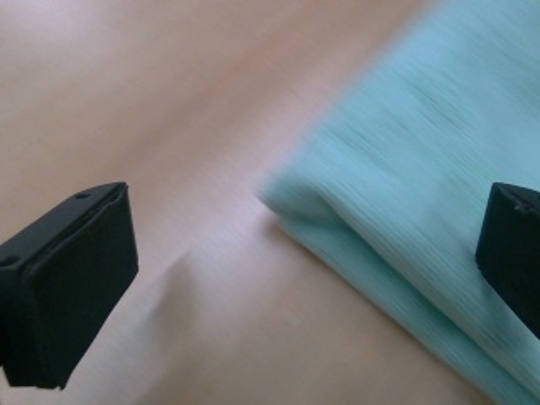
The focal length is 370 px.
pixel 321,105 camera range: 0.148 meters
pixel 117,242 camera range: 0.081 meters
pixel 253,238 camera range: 0.126 meters
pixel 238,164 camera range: 0.137 meters
